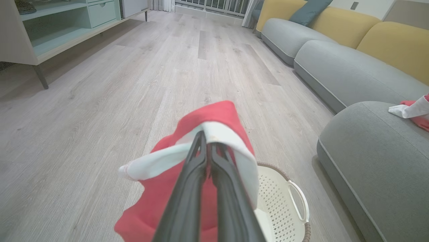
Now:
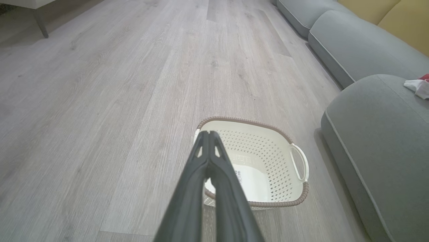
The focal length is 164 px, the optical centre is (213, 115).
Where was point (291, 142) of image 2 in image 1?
[288, 179]
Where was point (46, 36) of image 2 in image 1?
[46, 87]
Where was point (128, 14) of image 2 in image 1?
[125, 60]
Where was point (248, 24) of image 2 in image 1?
[237, 58]
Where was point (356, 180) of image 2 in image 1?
[360, 211]
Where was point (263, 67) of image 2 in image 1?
[254, 99]
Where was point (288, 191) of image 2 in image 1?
[291, 233]
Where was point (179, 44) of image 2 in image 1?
[173, 84]
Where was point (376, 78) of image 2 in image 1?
[360, 105]
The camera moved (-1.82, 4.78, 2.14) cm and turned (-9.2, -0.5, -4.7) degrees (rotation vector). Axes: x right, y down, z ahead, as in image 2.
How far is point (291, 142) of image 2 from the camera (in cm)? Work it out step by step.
In image 1: (288, 179)
Lens distortion: small
With the camera's turn undone = (288, 179) rotated by (9.2, 0.5, 4.7) degrees = (282, 156)
Shift in y = 156 - 142 = 14 px
Pixels from centre = 156 - 115 = 41 px
Depth = (focal length * move down - pixels from centre * move ahead) / shift = (164 * 4.78 - 41 * 2.14) / 14 = (783.92 - 87.74) / 14 = 696.18 / 14 = 49.7 cm
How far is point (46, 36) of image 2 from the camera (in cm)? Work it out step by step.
In image 1: (46, 87)
Lens distortion: too large to triangulate
Depth by eye: about 77.9 cm
